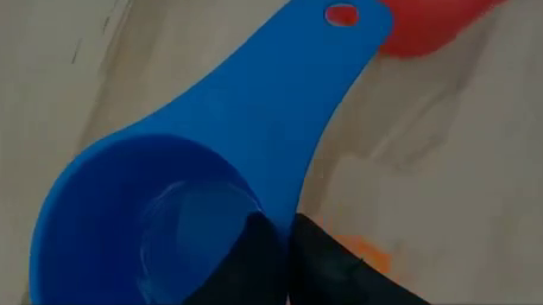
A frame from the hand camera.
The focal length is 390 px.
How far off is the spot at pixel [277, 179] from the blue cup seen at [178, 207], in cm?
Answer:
About 5.0 cm
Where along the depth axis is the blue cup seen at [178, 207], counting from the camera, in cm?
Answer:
About 13.3 cm
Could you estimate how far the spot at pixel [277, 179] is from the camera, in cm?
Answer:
About 9.7 cm
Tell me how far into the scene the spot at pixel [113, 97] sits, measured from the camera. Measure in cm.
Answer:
About 20.8 cm
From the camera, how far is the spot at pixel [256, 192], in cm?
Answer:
About 9.6 cm
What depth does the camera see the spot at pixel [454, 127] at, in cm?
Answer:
About 21.0 cm
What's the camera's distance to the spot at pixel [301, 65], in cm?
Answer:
About 10.8 cm
